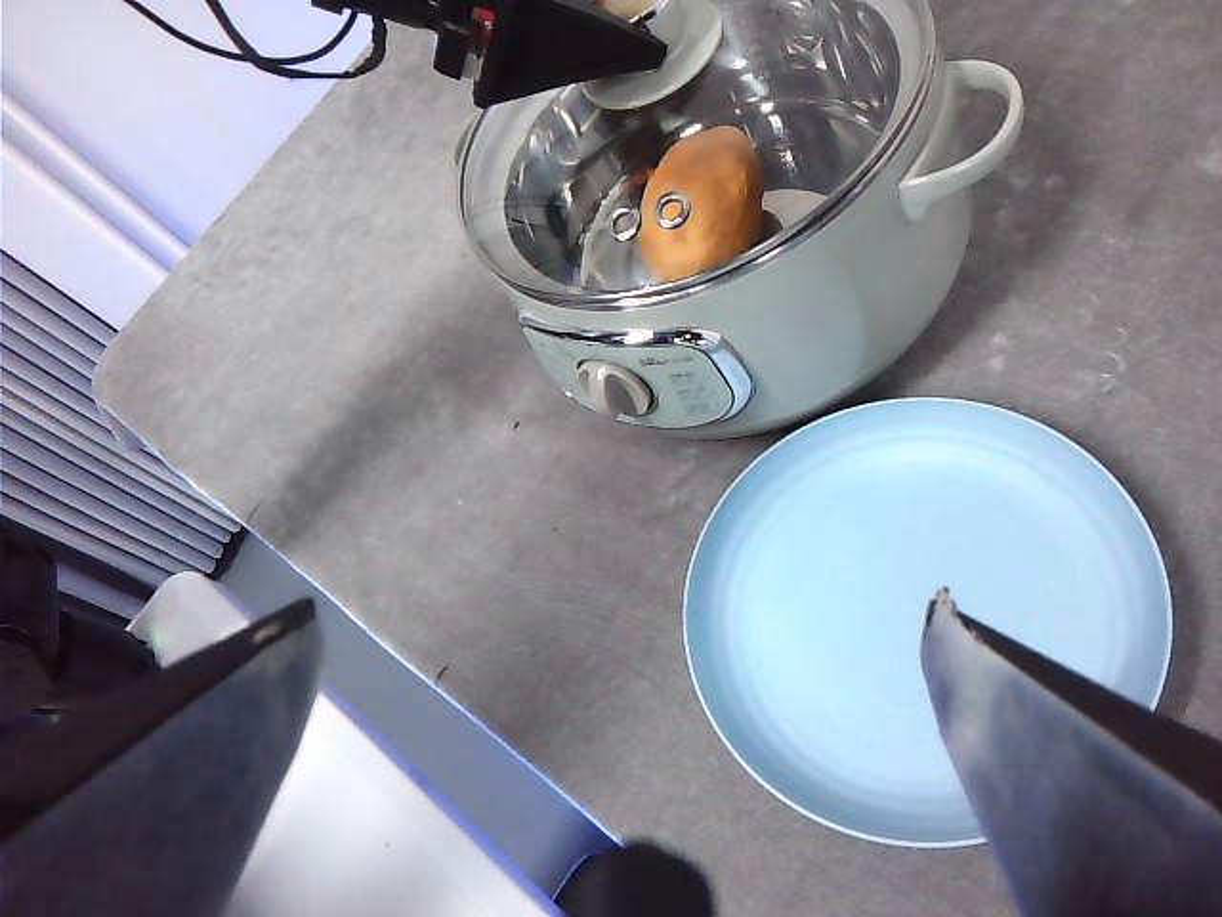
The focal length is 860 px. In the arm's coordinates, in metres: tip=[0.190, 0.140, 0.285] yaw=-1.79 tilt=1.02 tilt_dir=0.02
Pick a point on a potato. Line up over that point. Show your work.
Potato: at (701, 197)
Where the gripper would land: (866, 890)
Error right in the image ≈ -0.022 m
Error up in the image ≈ 0.293 m
Image right, in the arm's axes = (cos(yaw), sin(yaw)) = (cos(-1.79), sin(-1.79)) = (-0.217, -0.976)
Image up, in the arm's axes = (-sin(yaw), cos(yaw)) = (0.976, -0.217)
Move = error right × image right + error up × image up = -0.022 × (-0.217, -0.976) + 0.293 × (0.976, -0.217) = (0.291, -0.042) m
Goal = tip + move = (0.190, 0.140) + (0.291, -0.042) = (0.481, 0.098) m
Distance to move = √(0.291² + (-0.042)²) = 0.294 m
Lined up before the move (within 0.02 m)? 0.294 ≥ 0.02, so no
